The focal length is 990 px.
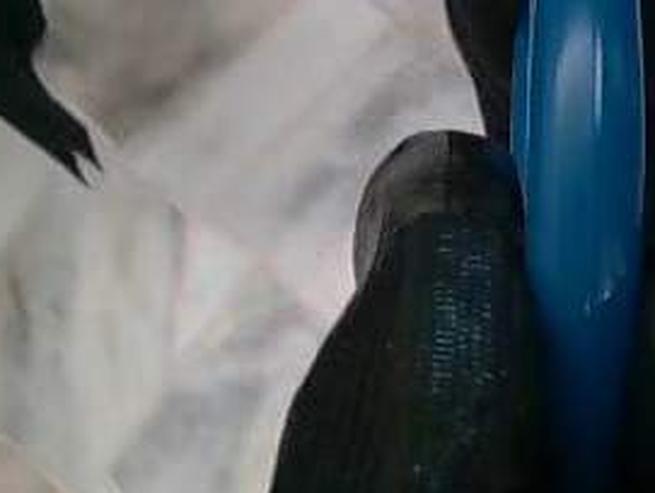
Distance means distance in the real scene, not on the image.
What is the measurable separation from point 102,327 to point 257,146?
24.4cm

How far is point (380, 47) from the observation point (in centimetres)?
94.1

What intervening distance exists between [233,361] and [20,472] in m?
0.267

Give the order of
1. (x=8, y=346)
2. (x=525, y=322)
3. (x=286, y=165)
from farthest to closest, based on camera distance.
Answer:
(x=8, y=346), (x=286, y=165), (x=525, y=322)

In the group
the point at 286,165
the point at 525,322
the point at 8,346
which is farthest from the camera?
the point at 8,346

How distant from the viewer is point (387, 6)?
37.16 inches

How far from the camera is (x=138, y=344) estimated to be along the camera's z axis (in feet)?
3.365

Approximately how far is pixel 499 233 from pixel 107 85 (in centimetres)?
109.6

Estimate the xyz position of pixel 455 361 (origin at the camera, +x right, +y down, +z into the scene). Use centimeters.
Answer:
(0.8, 0.7, 6.2)

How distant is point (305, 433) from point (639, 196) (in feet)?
0.096

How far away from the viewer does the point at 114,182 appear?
1.088 m

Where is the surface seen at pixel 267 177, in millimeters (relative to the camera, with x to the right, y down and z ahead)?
(-58, -69, 983)

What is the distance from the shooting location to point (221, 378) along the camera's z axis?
968 millimetres

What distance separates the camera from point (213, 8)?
3.493 ft

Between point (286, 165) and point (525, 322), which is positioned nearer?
point (525, 322)

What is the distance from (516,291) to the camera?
0.222ft

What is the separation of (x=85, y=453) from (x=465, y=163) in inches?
39.49

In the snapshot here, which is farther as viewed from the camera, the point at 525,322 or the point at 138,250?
the point at 138,250

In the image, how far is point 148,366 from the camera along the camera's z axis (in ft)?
3.332

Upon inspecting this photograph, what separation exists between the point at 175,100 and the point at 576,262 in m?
1.026

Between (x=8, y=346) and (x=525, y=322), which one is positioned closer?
(x=525, y=322)

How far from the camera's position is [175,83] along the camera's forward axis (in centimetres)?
107.2

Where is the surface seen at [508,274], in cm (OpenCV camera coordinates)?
(1.3, 0.2, 6.9)
